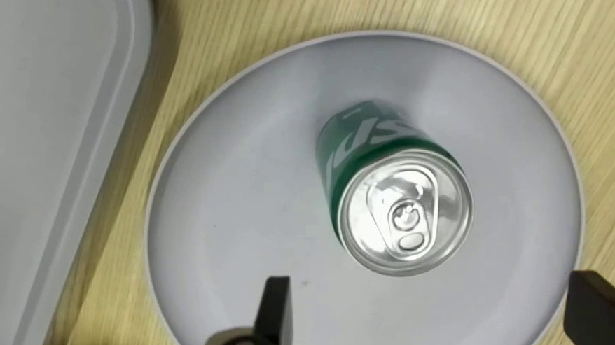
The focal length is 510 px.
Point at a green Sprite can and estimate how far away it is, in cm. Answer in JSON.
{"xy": [398, 194], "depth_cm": 19.6}
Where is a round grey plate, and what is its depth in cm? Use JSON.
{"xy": [426, 334], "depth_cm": 35.1}
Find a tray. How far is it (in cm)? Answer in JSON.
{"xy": [12, 78], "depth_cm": 26.4}
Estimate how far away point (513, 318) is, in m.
0.347
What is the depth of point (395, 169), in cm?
19.2
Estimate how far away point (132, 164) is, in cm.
28.9
